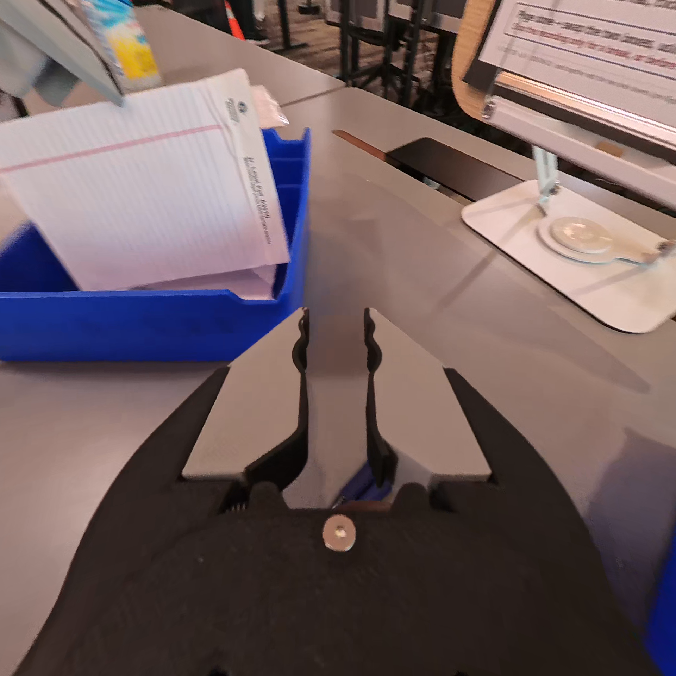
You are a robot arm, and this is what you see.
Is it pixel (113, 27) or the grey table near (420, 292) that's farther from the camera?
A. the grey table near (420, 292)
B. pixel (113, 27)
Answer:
B
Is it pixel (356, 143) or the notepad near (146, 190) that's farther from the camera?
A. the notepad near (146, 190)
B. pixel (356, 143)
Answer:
B
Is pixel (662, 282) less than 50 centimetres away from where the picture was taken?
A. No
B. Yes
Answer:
B
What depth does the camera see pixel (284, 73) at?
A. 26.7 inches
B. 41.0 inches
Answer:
A
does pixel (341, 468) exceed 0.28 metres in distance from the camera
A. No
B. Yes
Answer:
A
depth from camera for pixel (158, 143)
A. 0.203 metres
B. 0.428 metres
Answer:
A
